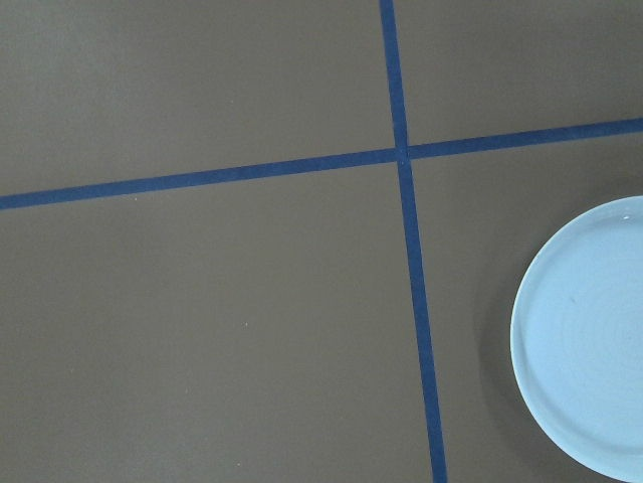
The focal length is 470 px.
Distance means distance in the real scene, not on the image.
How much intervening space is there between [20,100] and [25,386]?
222mm

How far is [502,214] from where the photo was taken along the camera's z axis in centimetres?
34.3

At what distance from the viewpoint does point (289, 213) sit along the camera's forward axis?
1.156ft

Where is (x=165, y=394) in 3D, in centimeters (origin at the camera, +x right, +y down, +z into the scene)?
(-11.7, 10.8, 35.4)

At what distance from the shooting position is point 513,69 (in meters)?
0.345

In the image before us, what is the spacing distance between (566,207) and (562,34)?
0.126 metres

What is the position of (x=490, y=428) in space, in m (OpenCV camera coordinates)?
(0.122, 0.127, 0.339)

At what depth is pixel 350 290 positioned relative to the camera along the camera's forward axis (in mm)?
348

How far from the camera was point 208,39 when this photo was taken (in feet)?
1.179

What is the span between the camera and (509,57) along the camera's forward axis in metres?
0.345

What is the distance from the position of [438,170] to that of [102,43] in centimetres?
27.4

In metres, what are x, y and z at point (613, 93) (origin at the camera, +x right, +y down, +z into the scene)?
(0.210, -0.113, 0.340)

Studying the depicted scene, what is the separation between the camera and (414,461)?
34.1 cm

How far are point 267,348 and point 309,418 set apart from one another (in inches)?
2.33

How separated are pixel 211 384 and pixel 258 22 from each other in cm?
27.4

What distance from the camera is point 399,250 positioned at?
34.7 centimetres

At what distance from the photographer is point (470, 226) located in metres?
0.344

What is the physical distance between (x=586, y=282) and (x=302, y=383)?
0.700 ft
